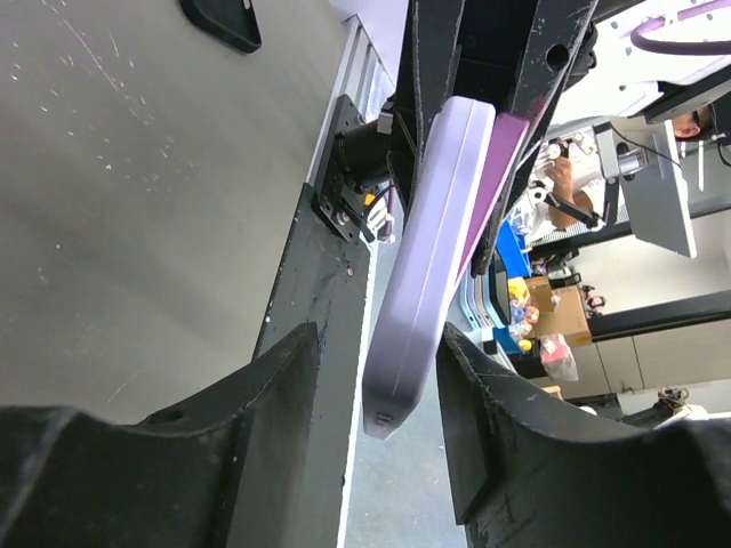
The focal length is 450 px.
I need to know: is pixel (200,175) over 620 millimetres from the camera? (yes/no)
no

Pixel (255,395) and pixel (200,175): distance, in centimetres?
approximately 24.1 centimetres

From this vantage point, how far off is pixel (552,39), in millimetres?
approximately 156 millimetres

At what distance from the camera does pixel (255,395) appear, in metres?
approximately 0.085 metres

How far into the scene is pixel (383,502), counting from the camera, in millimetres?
approximately 381 millimetres

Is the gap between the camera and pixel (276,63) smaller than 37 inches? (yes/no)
yes

